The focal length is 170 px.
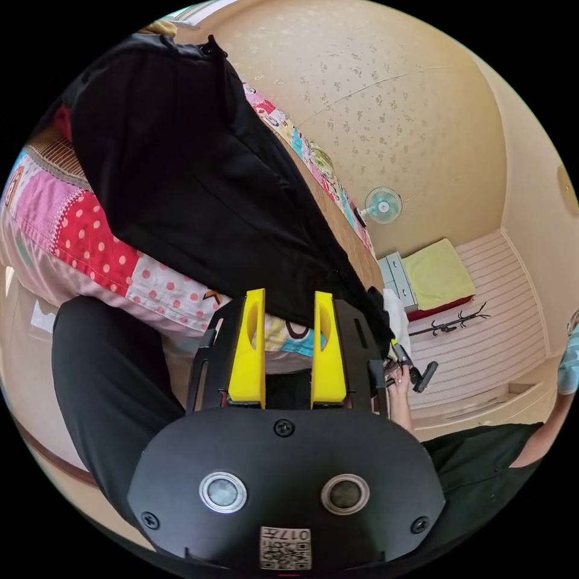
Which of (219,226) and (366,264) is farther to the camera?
(366,264)

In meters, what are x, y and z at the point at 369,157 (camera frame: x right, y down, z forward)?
(0.889, -1.601, 1.461)

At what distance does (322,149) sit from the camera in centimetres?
134.8

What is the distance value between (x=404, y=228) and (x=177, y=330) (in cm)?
303.8

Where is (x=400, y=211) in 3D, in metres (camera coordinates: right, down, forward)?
(1.270, -0.990, 1.631)

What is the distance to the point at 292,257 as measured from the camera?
0.40 m

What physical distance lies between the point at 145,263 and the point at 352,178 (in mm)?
2301

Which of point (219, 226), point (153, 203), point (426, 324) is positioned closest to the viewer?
point (153, 203)

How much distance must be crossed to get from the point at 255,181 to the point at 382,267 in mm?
2886

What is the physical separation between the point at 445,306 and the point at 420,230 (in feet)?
4.34

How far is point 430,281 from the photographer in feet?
7.26

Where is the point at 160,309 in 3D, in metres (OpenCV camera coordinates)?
(-0.182, 0.020, 0.191)

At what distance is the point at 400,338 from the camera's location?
827mm

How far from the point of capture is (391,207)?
164.9 centimetres

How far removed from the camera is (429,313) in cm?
229.5

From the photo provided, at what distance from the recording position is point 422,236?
2.31m

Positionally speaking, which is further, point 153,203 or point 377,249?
point 377,249

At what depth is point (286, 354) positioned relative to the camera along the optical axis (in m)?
0.36

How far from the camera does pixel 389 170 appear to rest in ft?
5.08

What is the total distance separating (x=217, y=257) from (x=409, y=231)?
303.4 cm

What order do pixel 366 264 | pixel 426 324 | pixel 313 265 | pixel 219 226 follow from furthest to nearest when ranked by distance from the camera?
pixel 426 324 > pixel 366 264 > pixel 313 265 > pixel 219 226

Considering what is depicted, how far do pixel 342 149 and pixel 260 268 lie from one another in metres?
2.04
